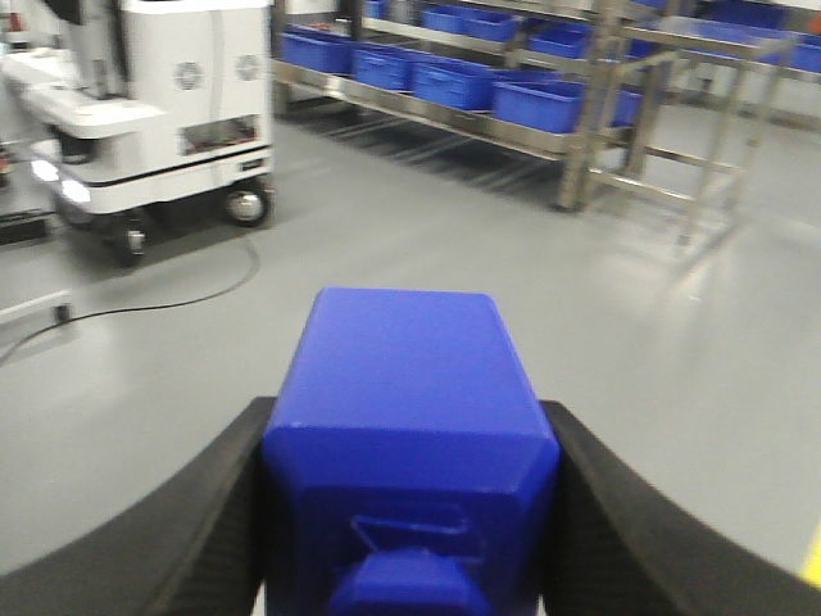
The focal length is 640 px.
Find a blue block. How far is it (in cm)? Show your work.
Pixel: (412, 448)
Opposite edges: (263, 452), (558, 452)
Apparent span = 558 - 263 = 295 px
Real span ≈ 4.6 cm
Depth = focal length · real span / apparent span = 640 · 4.6 / 295 = 10.0 cm
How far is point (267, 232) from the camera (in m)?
2.552
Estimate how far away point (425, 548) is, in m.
0.093
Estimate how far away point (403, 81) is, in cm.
328.9
